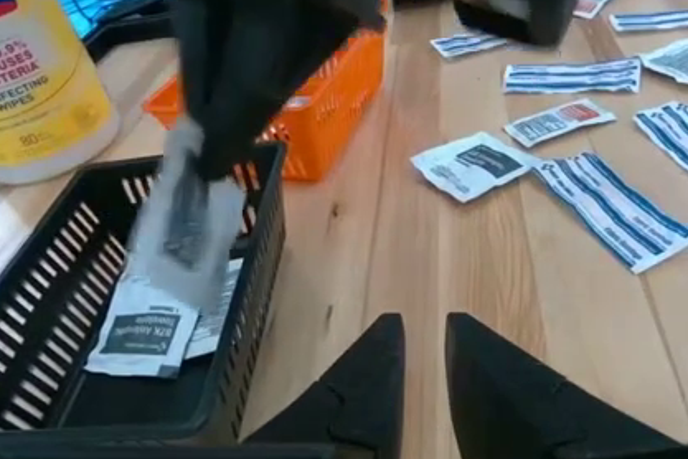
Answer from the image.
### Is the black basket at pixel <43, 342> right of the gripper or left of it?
left

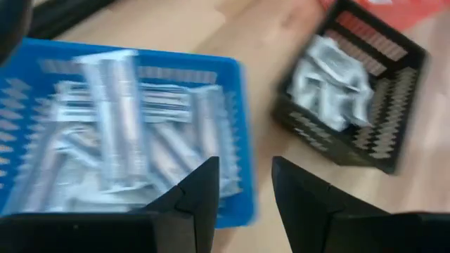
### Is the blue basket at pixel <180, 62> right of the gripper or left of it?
left

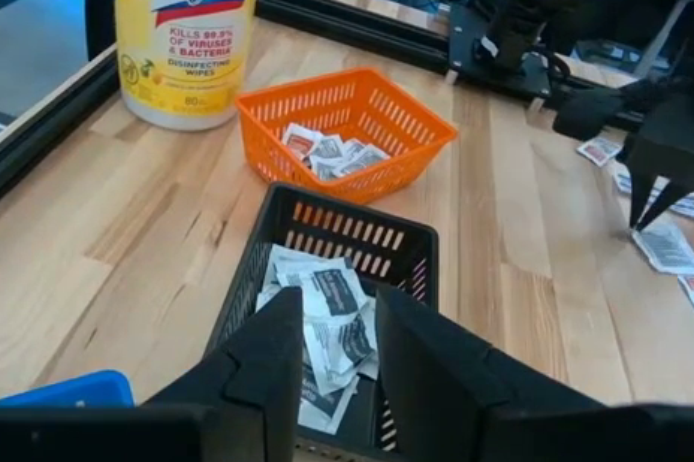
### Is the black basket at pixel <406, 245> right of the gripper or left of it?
right

